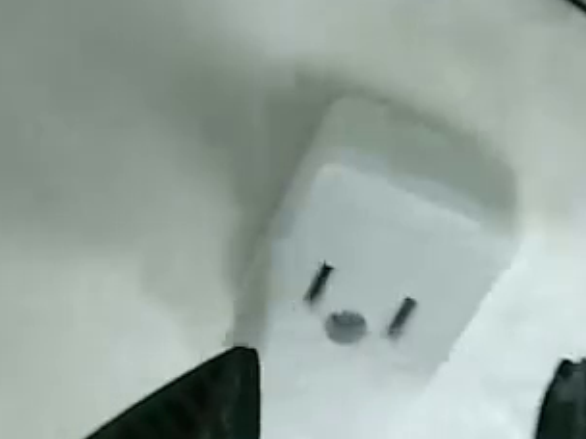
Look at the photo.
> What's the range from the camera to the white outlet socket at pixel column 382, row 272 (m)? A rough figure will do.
Approx. 0.13 metres.
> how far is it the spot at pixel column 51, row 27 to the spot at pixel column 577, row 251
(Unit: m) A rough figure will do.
Approx. 0.09 metres.
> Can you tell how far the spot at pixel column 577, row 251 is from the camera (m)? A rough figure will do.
Approx. 0.14 metres.
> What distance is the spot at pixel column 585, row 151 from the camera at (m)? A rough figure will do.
Approx. 0.13 metres.
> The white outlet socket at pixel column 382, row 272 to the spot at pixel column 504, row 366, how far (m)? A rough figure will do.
Approx. 0.04 metres.
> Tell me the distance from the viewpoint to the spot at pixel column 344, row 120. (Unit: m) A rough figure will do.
Approx. 0.13 metres.
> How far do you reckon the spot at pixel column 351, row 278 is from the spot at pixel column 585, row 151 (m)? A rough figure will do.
Approx. 0.04 metres.
